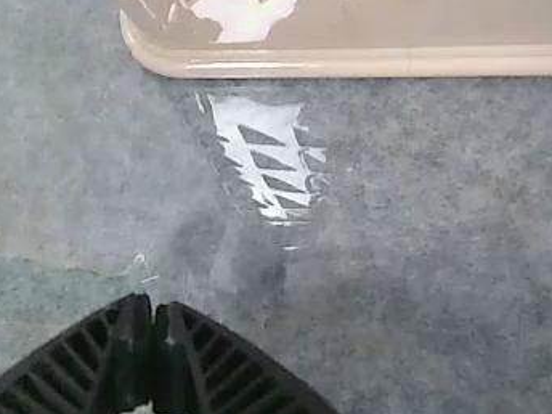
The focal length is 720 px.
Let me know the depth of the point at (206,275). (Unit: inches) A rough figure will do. 6in
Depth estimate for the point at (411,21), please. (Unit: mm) 153mm
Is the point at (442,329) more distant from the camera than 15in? no
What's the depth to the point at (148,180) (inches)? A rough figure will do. 7in
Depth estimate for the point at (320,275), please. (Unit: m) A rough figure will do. 0.16m
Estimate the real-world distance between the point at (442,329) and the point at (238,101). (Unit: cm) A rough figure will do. 7cm
